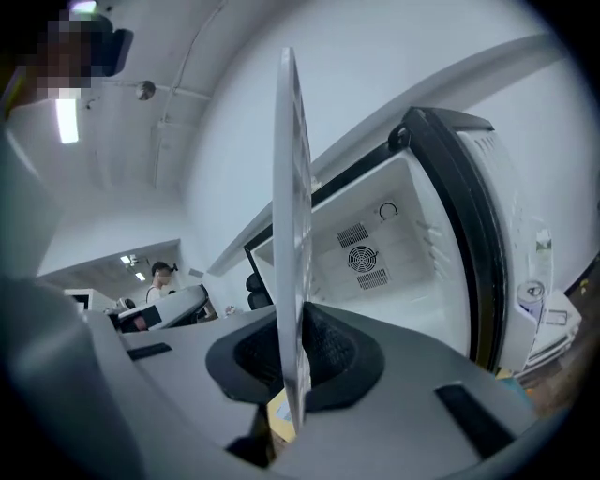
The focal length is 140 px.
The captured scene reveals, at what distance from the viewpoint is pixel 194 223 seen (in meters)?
1.60

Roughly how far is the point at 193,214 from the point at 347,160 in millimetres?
1884

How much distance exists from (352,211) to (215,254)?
4.777ft

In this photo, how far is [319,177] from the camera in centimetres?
68.3

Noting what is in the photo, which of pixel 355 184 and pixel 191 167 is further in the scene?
pixel 191 167

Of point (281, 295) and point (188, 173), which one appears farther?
point (188, 173)

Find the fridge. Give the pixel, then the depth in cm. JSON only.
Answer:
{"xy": [375, 253], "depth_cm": 35.4}

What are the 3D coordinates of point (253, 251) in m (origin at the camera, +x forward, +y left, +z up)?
(0.331, 0.113, -0.035)

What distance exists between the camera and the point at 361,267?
38.3 cm

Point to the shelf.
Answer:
[290, 234]

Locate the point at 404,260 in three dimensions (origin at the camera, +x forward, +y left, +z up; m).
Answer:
(0.314, -0.266, -0.059)

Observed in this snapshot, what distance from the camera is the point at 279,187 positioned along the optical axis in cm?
7.0

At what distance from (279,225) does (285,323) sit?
58 millimetres

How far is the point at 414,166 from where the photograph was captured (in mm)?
130

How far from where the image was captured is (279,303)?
74 mm

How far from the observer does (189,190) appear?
1541mm

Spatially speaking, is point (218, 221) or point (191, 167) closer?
point (218, 221)

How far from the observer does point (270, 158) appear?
0.69m

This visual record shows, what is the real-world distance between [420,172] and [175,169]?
8.785 ft
